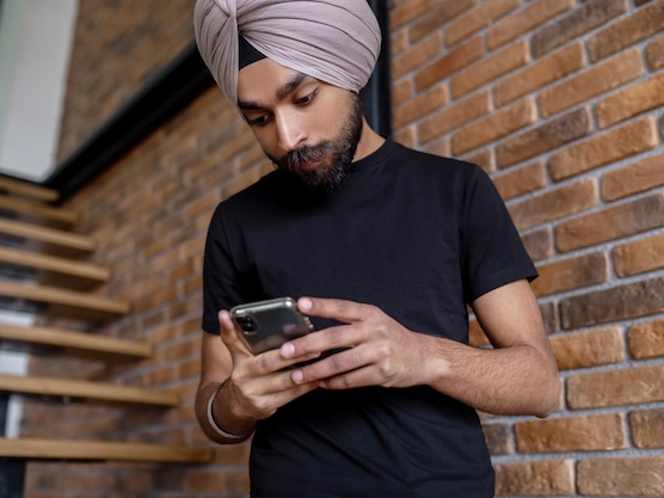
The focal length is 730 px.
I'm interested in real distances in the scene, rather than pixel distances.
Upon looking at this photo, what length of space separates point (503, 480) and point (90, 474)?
181 cm

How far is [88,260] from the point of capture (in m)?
3.14

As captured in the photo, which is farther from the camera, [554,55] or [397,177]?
[554,55]

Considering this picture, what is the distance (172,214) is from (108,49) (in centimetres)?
142

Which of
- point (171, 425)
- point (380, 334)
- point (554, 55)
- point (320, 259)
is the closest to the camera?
point (380, 334)

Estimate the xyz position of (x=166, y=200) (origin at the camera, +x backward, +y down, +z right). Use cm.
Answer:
(-269, -18, -62)

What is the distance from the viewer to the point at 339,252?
3.35ft

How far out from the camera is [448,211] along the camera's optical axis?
102 cm

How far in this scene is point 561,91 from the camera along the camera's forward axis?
4.76ft

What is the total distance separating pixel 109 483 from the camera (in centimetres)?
254

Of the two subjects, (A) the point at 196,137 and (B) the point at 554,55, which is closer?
(B) the point at 554,55

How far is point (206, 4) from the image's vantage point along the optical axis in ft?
3.57

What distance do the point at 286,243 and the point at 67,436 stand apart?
88.2 inches

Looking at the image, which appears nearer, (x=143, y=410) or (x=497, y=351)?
(x=497, y=351)

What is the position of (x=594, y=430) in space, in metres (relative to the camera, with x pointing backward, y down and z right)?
(-1.27, 0.32, 0.46)

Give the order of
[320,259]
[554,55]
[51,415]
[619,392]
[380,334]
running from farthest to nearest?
[51,415]
[554,55]
[619,392]
[320,259]
[380,334]

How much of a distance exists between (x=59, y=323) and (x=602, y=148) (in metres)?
2.54

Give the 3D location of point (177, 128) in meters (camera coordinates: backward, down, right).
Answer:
(-2.73, -0.46, -0.58)

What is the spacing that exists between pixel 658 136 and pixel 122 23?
2.89 m

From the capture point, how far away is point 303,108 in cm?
106

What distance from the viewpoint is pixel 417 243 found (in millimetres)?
1000

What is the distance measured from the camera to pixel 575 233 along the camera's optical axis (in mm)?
1369

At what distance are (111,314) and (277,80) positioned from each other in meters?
1.93
